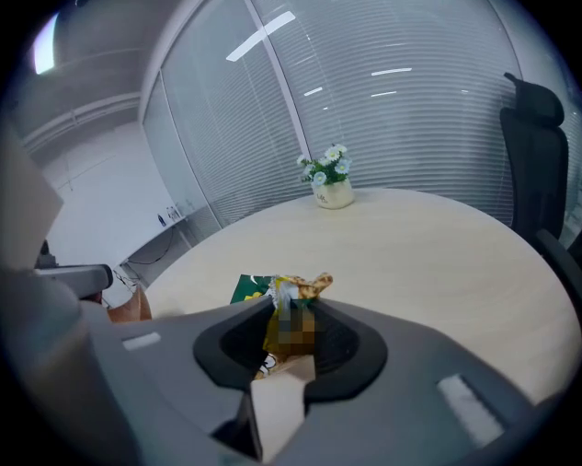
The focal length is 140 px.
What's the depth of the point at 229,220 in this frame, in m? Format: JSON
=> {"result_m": 1.184}
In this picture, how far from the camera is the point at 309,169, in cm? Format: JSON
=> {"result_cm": 38.2}
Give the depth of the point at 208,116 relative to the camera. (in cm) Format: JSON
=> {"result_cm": 68.0}
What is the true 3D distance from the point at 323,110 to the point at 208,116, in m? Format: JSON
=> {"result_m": 0.779}
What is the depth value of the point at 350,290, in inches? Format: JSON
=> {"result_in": 6.7}
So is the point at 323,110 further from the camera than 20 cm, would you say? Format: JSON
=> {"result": true}
